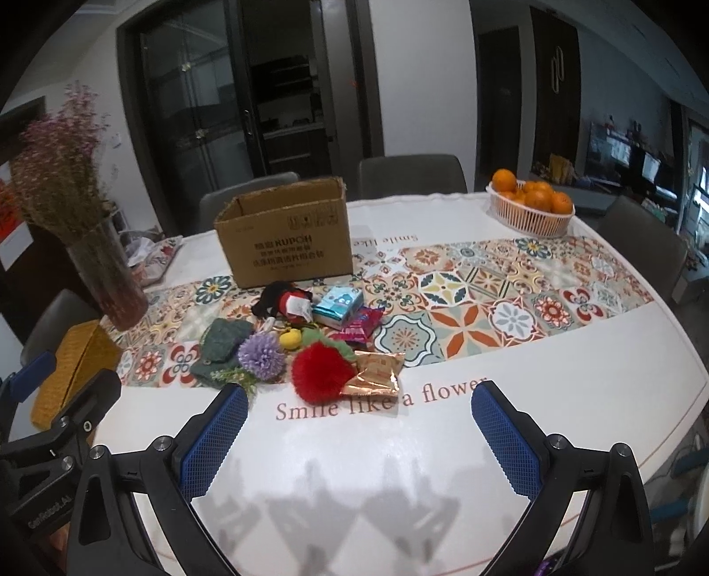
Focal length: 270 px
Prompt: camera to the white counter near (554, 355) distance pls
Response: 326 millimeters

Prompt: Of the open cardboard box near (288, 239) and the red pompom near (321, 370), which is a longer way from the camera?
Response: the open cardboard box

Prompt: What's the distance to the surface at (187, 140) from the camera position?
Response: 1239 millimeters

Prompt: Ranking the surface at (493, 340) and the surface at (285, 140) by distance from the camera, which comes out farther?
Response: the surface at (285, 140)

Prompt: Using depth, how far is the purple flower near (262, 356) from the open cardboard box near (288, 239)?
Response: 211 millimeters

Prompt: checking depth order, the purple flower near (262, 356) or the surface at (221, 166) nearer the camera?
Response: the purple flower near (262, 356)

